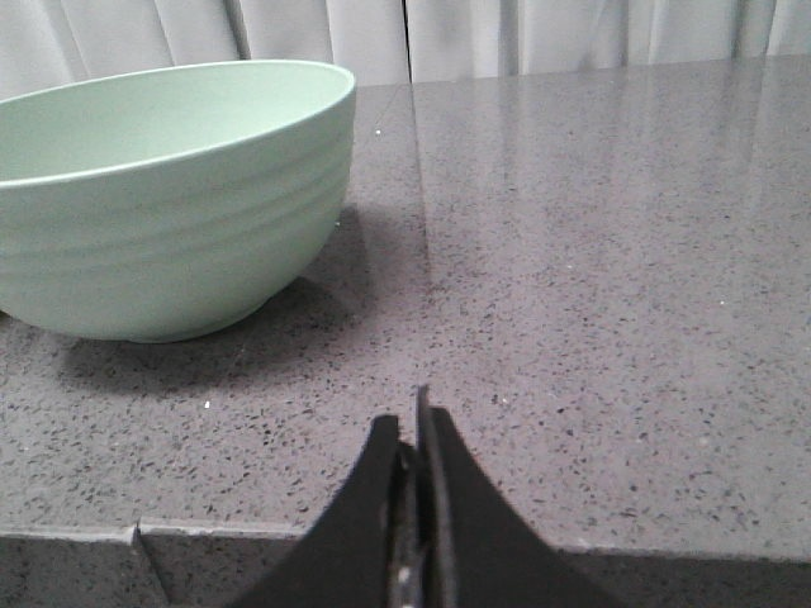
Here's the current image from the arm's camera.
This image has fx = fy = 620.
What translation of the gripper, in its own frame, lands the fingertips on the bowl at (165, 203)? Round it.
Should be 8 cm to the left, 3 cm up and 10 cm forward.

